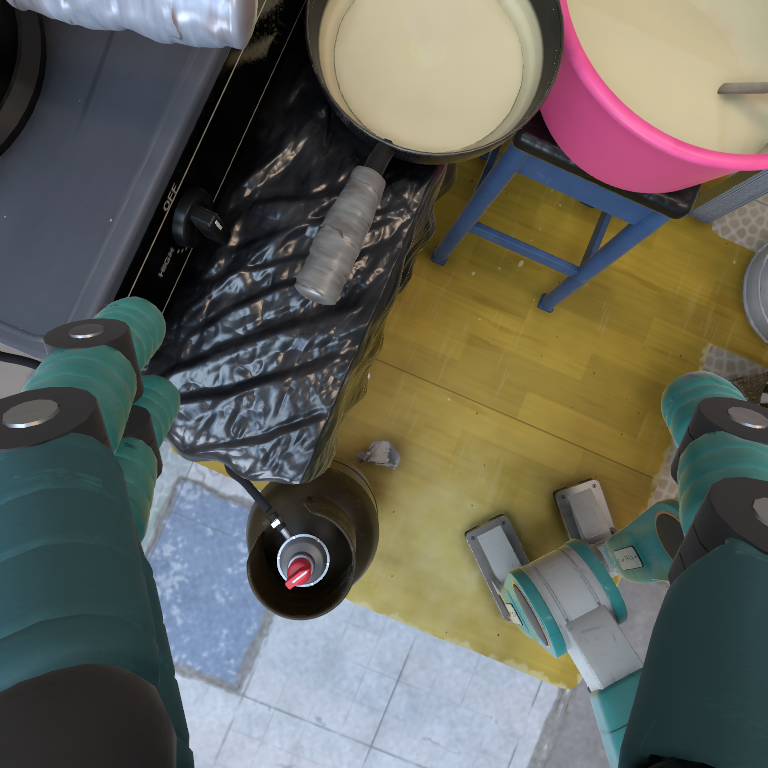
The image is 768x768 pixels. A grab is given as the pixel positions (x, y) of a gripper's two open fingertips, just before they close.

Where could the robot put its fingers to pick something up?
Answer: [[375, 469], [384, 435]]

